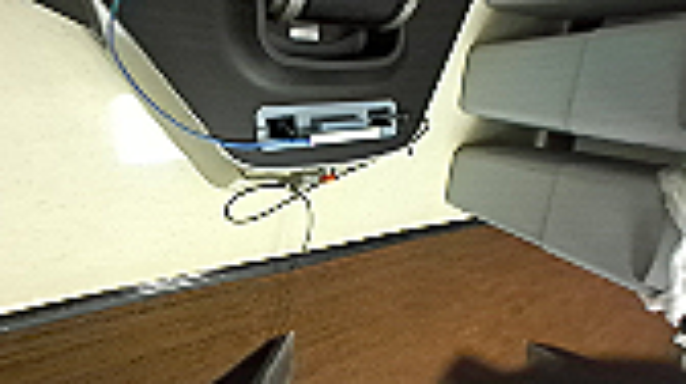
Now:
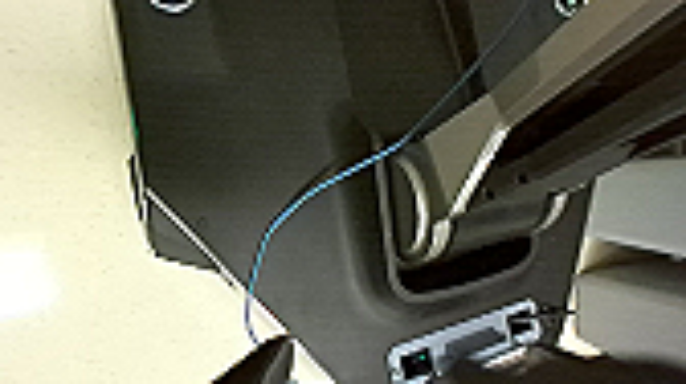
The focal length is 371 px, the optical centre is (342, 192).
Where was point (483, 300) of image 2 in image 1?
[350, 85]
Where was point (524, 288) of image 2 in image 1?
[389, 84]
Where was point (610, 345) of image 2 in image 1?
[471, 204]
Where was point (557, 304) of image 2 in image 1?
[415, 110]
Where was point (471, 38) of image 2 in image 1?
out of view
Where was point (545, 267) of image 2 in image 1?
[410, 76]
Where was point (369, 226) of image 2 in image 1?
out of view
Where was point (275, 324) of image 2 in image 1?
[142, 54]
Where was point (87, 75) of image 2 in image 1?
out of view
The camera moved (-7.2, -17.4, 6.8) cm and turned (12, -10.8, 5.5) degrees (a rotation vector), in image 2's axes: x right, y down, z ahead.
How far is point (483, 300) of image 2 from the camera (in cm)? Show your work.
Match in image 1: (350, 85)
Lens distortion: small
With the camera's turn undone = (350, 85) rotated by (-12, 10.8, -5.5) degrees = (413, 161)
Shift in y = 161 - 300 = -139 px
Pixels from centre = 161 - 192 = -31 px
Depth = (focal length × move down - pixels from centre × move ahead) / shift = (371 × (-17.4) - (-31) × 6.8) / (-139) = (-6455.4 - (-210.8)) / (-139) = -6244.6 / (-139) = 44.9 cm
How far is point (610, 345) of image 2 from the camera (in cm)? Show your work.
Match in image 1: (471, 204)
Lens distortion: small
With the camera's turn undone = (471, 204) rotated by (-12, 10.8, -5.5) degrees = (566, 271)
Shift in y = 271 - 345 = -74 px
Pixels from centre = 271 - 192 = 79 px
Depth = (focal length × move down - pixels from centre × move ahead) / shift = (371 × (-17.4) - 79 × 6.8) / (-74) = (-6455.4 - 537.2) / (-74) = -6992.6 / (-74) = 94.5 cm
